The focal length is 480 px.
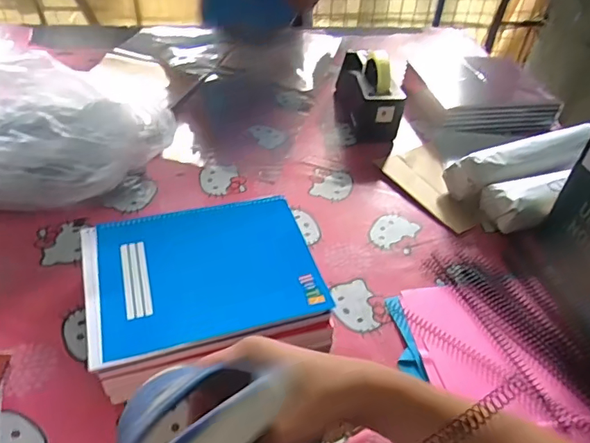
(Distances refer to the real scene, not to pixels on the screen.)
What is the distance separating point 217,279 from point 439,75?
3.687ft

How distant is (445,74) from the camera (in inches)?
55.31

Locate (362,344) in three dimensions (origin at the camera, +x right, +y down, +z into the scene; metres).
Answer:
(0.082, 0.149, 0.576)

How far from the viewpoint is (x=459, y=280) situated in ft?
2.148

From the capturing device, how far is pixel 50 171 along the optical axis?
657 millimetres

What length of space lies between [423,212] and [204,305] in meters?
0.399

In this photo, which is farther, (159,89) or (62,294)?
(159,89)

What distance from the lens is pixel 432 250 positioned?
0.700 metres

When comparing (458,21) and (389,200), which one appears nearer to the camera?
(389,200)

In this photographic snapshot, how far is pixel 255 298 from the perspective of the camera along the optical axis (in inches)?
21.66

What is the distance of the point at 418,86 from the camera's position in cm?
103.0

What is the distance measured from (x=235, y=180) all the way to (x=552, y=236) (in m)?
0.488

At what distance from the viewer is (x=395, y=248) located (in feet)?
2.312

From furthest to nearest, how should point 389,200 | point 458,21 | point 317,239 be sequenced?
point 458,21 > point 389,200 > point 317,239

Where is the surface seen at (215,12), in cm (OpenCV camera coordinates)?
(-20.3, -53.2, 121.8)

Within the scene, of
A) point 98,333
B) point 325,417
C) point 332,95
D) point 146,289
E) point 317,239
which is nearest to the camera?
point 325,417

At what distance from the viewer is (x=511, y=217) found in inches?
27.89

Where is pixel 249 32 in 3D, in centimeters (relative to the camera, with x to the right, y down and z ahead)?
(-11.5, -47.6, 120.7)

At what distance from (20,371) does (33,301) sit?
0.316 feet

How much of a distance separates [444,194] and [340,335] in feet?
1.117

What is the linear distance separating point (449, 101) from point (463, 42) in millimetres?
194

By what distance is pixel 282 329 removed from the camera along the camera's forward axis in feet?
1.786

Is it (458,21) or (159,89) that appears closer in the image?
(159,89)
